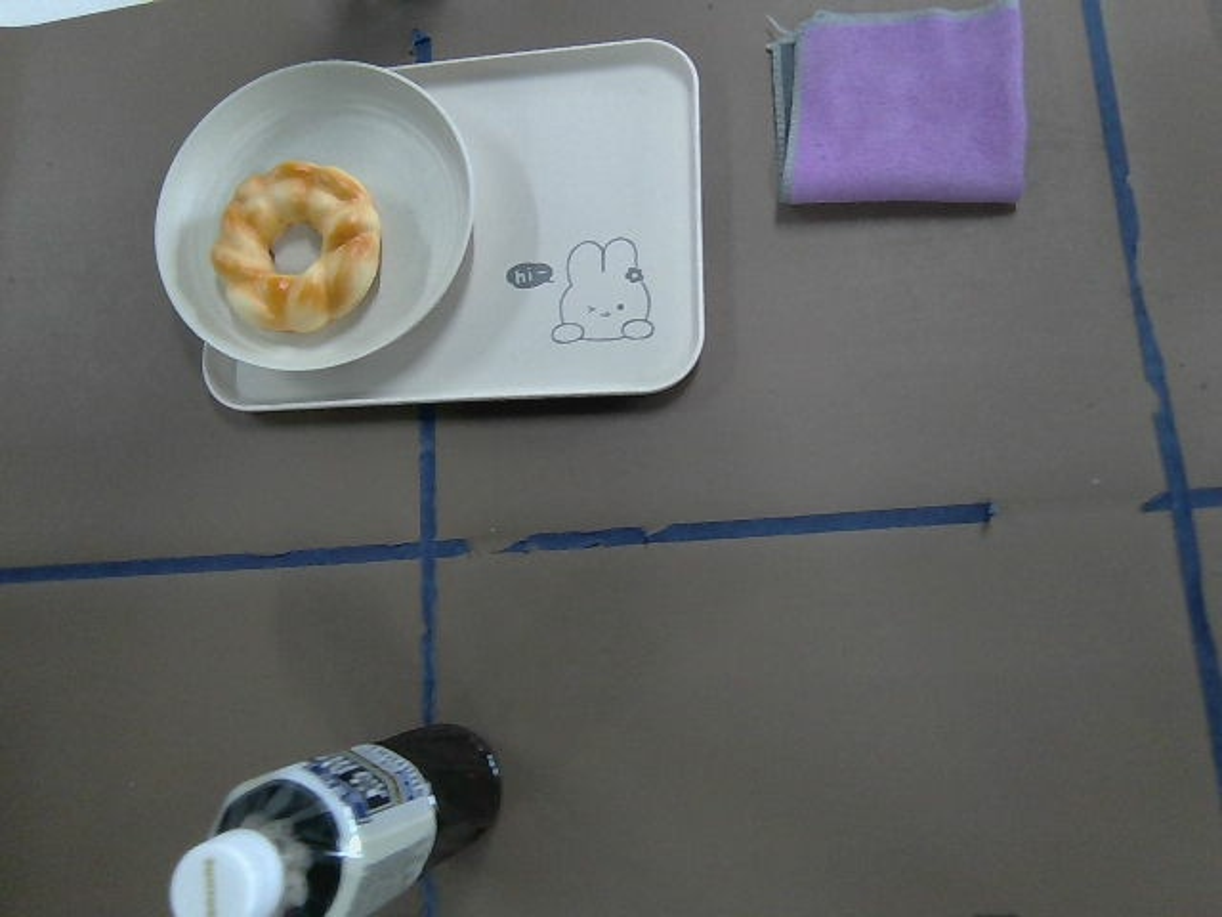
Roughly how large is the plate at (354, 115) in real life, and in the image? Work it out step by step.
True span ≈ 19.6 cm
Opposite edges: (157, 215), (472, 215)
Span in the image = 472 - 157 = 315 px
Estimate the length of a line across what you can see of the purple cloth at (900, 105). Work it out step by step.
True span ≈ 13.2 cm
Opposite edges: (778, 111), (1024, 100)
Span in the image = √((1024 - 778)² + (111 - 100)²) = 246 px
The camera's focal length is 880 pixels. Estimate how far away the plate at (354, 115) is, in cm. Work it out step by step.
Depth = focal length × true span / span in the image = 880 × 19.6 / 315 = 54.8 cm
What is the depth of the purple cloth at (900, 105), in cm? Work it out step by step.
Depth = focal length × true span / span in the image = 880 × 13.2 / 246 = 47.2 cm
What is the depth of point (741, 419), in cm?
48.9
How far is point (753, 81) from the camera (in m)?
0.528
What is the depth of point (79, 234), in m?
0.596
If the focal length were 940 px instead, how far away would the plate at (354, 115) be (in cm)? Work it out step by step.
Depth = focal length × true span / span in the image = 940 × 19.6 / 315 = 58.5 cm
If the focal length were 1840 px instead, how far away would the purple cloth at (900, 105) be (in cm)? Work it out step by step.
Depth = focal length × true span / span in the image = 1840 × 13.2 / 246 = 98.7 cm
